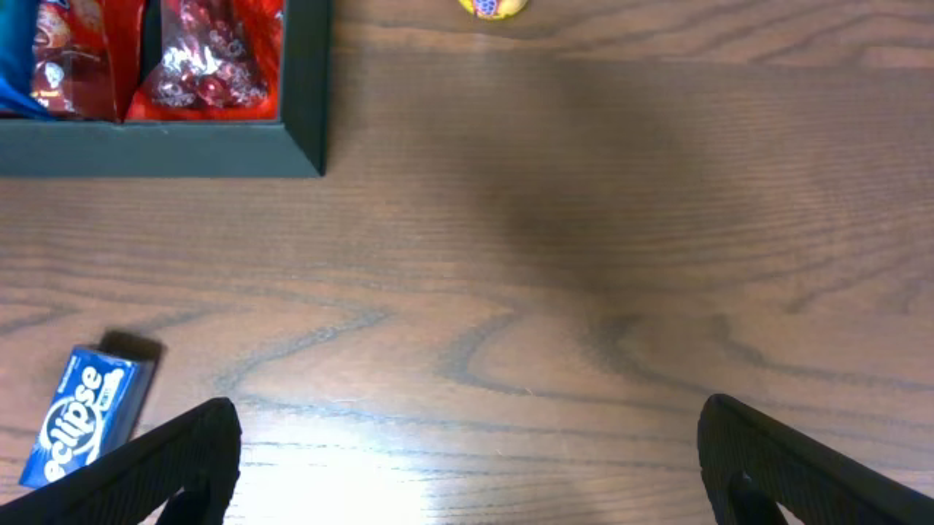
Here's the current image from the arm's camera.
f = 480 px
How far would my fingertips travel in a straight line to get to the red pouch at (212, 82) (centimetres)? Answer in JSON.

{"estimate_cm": 27.1}

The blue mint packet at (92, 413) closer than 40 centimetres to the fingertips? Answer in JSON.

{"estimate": true}

